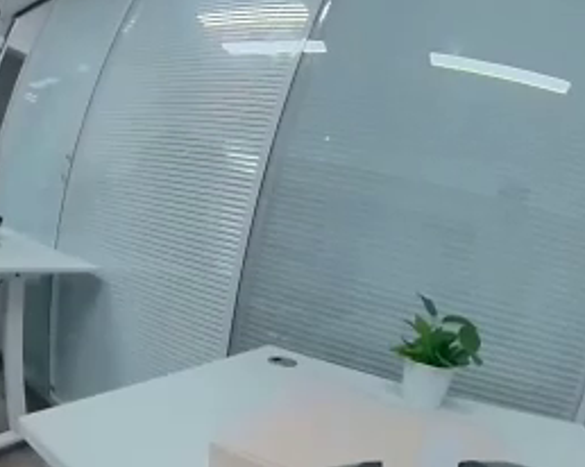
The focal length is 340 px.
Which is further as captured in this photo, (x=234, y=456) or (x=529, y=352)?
(x=529, y=352)

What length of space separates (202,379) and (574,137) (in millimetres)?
1070

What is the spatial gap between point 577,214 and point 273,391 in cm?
86.0

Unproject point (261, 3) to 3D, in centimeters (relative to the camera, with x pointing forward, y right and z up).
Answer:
(127.9, -16.4, 87.2)

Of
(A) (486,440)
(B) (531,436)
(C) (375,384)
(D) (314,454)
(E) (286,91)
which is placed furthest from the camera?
(E) (286,91)

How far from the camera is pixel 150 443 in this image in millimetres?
369

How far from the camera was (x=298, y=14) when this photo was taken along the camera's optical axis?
1191 millimetres

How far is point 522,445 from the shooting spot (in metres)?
0.416

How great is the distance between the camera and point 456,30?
36.50 inches

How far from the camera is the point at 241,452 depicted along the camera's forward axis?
0.294 metres

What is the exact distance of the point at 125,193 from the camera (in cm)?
142.3

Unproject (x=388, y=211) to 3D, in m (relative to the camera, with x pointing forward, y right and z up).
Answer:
(0.934, 0.261, 0.065)

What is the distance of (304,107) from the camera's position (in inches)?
43.55

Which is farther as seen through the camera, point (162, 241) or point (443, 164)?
point (162, 241)

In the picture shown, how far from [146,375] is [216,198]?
71.2cm

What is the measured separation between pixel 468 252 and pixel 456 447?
610 millimetres

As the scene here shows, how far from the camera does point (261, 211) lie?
1.120 metres

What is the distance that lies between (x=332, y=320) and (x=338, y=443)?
652 millimetres

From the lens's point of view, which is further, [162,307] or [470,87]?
[162,307]

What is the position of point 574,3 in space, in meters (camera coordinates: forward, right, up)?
(0.774, 0.803, 0.807)

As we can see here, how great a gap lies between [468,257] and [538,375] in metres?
0.383

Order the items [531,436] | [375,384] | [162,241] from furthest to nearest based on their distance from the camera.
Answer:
[162,241], [375,384], [531,436]

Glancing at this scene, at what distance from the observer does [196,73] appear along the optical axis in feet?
4.427
